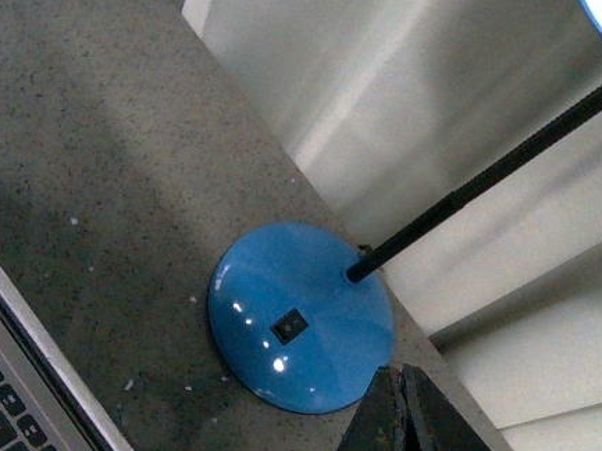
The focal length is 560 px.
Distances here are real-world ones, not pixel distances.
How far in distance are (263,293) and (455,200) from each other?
0.460 feet

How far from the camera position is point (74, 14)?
44.8 cm

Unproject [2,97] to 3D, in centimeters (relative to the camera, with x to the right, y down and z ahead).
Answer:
(-19.5, -8.3, 38.1)

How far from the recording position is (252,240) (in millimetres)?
399

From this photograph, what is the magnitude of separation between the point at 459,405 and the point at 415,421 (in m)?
0.378

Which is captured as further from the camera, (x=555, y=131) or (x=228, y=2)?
(x=228, y=2)

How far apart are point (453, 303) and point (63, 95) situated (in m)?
0.322

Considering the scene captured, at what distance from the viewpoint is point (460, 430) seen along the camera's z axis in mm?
75

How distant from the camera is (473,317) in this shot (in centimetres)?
44.2

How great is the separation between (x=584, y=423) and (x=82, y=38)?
46.5 cm

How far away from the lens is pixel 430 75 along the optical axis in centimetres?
36.7

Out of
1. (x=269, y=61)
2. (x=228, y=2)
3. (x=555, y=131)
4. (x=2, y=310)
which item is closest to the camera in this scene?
(x=555, y=131)

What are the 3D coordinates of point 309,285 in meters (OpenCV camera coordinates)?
(0.006, 0.042, 0.384)

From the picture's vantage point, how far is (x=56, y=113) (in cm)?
39.4

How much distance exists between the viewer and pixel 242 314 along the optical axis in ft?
1.181

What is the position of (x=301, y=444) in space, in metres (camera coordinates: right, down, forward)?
(0.000, 0.141, 0.348)

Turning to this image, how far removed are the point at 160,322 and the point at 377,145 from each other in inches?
8.10

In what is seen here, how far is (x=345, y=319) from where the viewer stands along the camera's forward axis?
385 millimetres

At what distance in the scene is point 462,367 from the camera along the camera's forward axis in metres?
0.446

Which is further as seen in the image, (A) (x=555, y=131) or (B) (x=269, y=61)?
(B) (x=269, y=61)

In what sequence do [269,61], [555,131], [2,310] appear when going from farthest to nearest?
[269,61] > [2,310] > [555,131]

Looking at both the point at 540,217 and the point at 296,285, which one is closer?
the point at 540,217

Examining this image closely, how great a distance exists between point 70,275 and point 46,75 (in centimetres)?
15.6
